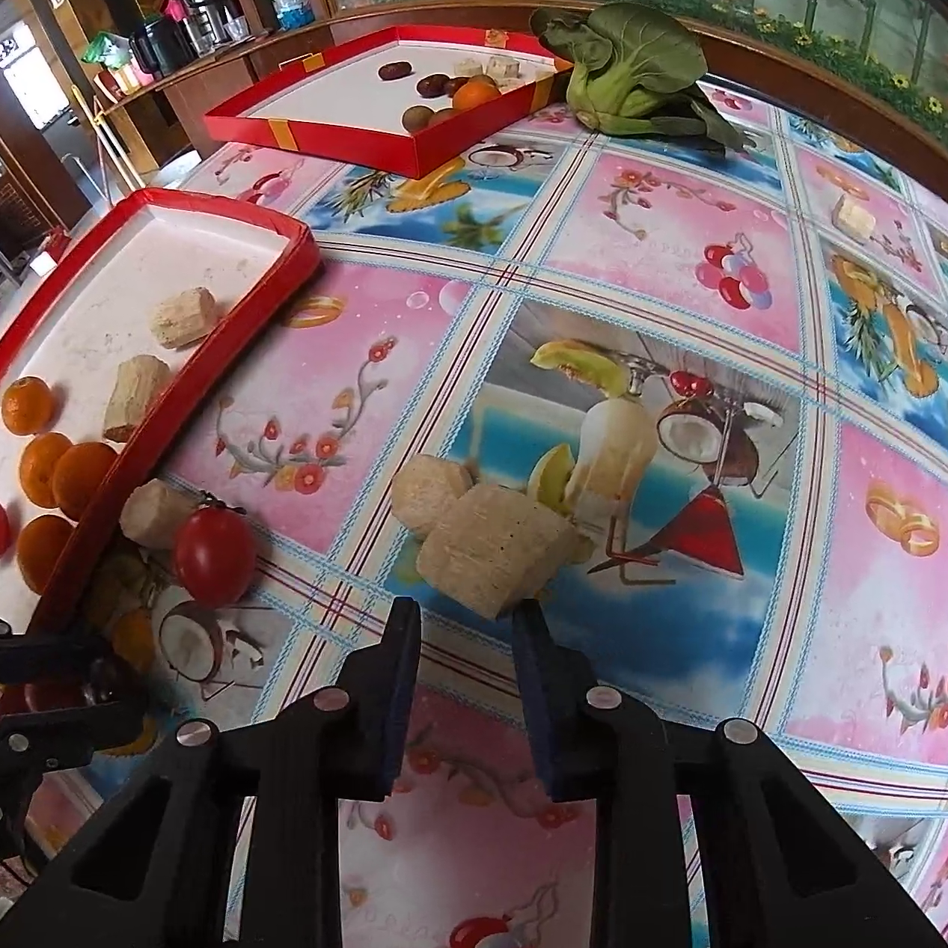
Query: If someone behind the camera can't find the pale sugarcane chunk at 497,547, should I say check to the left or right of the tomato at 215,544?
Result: Right
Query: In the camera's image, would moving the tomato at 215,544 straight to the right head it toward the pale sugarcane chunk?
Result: Yes
